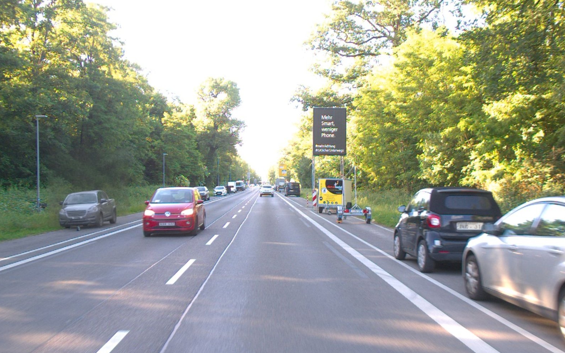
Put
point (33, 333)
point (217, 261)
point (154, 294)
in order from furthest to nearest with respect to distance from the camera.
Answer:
point (217, 261), point (154, 294), point (33, 333)

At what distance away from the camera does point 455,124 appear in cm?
3159

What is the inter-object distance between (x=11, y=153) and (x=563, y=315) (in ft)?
137

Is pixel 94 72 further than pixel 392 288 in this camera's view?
Yes

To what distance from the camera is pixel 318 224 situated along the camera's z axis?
912 inches

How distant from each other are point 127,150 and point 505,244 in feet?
186

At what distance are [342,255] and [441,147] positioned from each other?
814 inches

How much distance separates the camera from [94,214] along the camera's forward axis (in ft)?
72.1

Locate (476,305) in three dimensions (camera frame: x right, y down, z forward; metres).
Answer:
(2.58, 1.63, 7.68)

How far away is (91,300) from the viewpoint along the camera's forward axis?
7628 millimetres

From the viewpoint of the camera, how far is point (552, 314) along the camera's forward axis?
6.19m

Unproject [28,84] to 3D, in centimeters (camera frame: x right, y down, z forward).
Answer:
(-1560, -539, 3535)

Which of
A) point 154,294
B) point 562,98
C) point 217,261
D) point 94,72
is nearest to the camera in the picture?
point 154,294

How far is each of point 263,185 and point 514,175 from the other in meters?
53.5

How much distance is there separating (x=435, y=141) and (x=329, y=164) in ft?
134

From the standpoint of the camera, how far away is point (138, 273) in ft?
32.4

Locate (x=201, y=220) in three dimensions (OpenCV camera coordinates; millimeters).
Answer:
(-2634, 1370, 18707)

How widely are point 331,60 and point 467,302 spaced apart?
5034 cm

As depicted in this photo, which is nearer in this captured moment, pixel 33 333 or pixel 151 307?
pixel 33 333

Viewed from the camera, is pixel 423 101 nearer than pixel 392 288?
No

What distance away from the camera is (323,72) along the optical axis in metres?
59.2

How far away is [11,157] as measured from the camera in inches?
1605

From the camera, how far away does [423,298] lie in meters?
8.09
